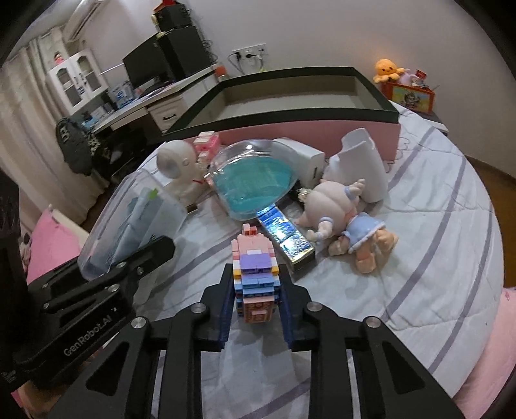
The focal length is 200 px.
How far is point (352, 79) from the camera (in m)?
0.278
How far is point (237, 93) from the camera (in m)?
0.365
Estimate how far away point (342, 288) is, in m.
0.121
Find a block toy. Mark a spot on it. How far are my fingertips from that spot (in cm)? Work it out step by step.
Where the fingertips would meet: pixel (256, 275), depth ≈ 12.9 cm
Block toy: pixel (255, 264), depth ≈ 10.0 cm
Ahead = object depth − fingertip depth = 10.0 − 12.9 = -2.9 cm
Right of the fingertips ≈ -0.1 cm
Down from the fingertips ≈ -1.5 cm
Straight-line distance = √(ahead² + right² + down²) = √((-2.9)² + (-0.1)² + (-1.5)²) = 3.3 cm
